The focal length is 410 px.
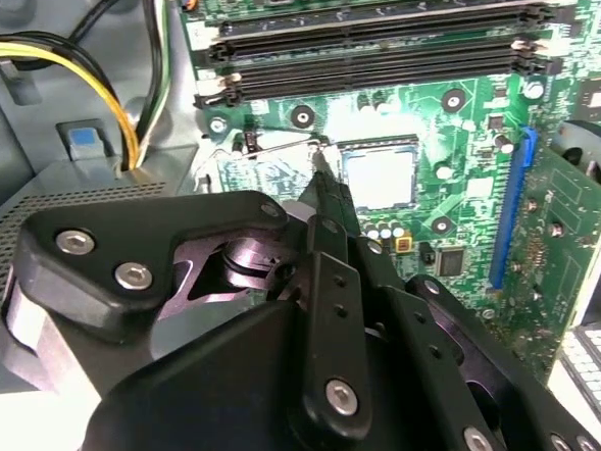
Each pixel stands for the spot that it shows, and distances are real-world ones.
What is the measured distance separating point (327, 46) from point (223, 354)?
0.155 metres

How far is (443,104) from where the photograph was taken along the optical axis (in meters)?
0.201

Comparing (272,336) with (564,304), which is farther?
(564,304)

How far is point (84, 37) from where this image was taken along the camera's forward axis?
0.631 feet

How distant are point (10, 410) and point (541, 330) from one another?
227 millimetres

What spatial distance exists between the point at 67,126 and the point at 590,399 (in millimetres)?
336

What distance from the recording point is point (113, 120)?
21.6cm

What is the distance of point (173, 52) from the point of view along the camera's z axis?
194 millimetres

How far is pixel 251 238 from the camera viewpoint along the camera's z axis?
107 millimetres

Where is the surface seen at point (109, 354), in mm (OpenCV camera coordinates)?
(-32, 22, 67)

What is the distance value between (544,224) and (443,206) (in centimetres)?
5.4

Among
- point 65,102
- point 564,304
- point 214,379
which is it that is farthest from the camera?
point 65,102

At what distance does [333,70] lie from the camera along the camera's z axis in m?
0.188

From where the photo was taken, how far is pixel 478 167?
8.72 inches

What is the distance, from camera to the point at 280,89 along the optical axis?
19.3cm

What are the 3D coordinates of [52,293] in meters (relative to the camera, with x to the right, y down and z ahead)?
(-0.042, 0.011, 0.067)

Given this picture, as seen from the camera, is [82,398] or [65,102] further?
[65,102]

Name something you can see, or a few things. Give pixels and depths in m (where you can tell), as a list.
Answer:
- green rectangular motherboard (462,136): 0.211 m
- thin bright wire lever (280,147)
- cpu (381,177): 0.219 m
